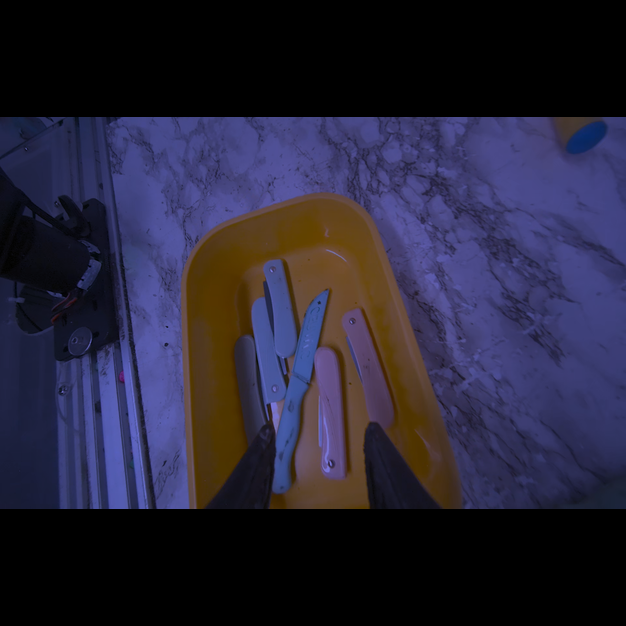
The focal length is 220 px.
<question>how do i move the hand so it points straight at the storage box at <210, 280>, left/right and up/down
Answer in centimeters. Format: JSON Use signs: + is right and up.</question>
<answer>{"right_cm": -10.1, "up_cm": 1.9}</answer>
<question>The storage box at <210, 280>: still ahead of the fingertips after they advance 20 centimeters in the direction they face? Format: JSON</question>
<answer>{"result": false}</answer>
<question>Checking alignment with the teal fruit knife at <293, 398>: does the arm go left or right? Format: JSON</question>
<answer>{"result": "left"}</answer>
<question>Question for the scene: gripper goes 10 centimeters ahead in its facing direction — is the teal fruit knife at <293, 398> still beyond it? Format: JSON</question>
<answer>{"result": false}</answer>
